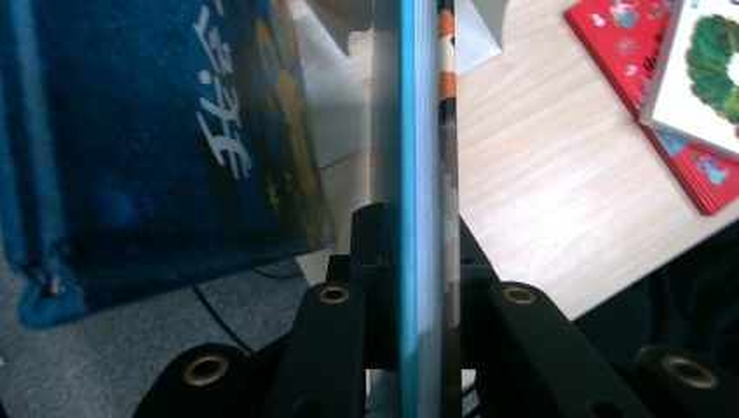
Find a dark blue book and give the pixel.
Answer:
[157,131]

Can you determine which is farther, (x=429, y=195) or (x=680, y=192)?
(x=680, y=192)

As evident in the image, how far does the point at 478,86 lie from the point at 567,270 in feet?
0.640

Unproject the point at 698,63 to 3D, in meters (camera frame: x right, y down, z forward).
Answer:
(0.314, -0.139, 0.359)

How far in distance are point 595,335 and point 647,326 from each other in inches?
2.51

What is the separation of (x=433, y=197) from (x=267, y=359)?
40 millimetres

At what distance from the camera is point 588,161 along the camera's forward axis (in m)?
0.367

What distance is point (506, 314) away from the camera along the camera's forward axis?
0.068m

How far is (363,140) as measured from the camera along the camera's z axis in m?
0.349

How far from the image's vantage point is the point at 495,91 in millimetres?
365

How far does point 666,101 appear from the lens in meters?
0.352

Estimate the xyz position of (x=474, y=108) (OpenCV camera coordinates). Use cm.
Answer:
(10.1, -9.6, 36.2)

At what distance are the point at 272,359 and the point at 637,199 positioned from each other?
413mm

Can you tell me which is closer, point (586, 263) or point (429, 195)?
point (429, 195)

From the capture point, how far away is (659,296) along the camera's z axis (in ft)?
1.439

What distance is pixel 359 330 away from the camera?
0.064 metres

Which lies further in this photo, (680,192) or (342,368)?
(680,192)

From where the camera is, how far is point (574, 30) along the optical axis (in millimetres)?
376
